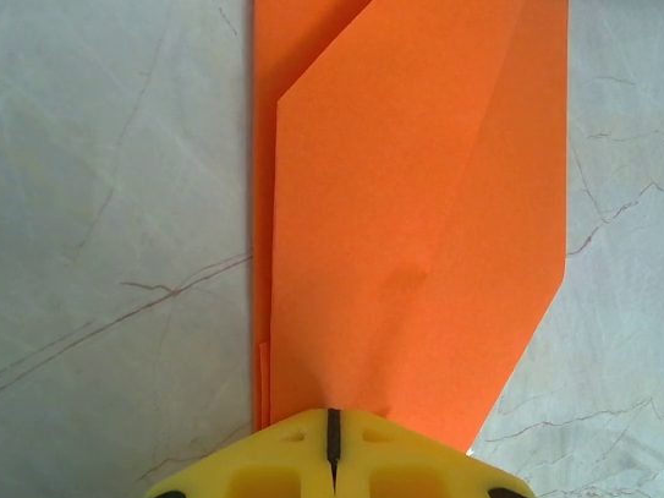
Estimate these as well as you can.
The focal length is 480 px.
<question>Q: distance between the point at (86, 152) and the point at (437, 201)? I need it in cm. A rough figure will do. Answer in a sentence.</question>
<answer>The segment joining the point at (86, 152) and the point at (437, 201) has a length of 7 cm.</answer>
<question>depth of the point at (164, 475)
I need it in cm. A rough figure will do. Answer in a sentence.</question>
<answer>The range from the camera to the point at (164, 475) is 8 cm.</answer>
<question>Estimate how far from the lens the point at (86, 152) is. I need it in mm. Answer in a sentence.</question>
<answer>From where the picture was taken, the point at (86, 152) is about 66 mm away.</answer>
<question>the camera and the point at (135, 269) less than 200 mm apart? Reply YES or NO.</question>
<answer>YES</answer>
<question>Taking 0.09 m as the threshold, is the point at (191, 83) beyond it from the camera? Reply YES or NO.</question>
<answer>NO</answer>
